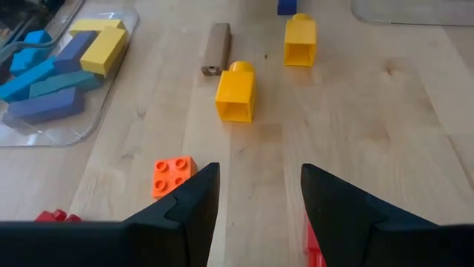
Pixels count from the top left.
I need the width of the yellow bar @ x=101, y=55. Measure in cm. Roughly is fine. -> The yellow bar @ x=101, y=55: about 3 cm.
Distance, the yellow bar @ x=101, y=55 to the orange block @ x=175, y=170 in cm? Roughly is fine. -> It comes to 18 cm.
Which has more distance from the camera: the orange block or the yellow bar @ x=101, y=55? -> My answer is the yellow bar.
